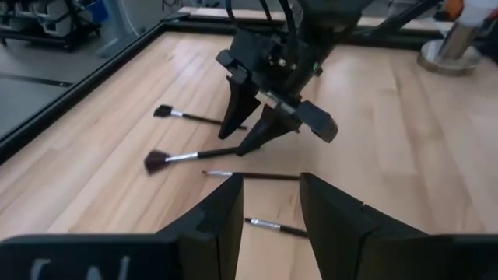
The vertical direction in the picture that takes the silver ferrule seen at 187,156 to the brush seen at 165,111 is up.
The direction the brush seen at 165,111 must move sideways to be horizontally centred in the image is right.
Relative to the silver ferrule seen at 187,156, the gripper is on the right.
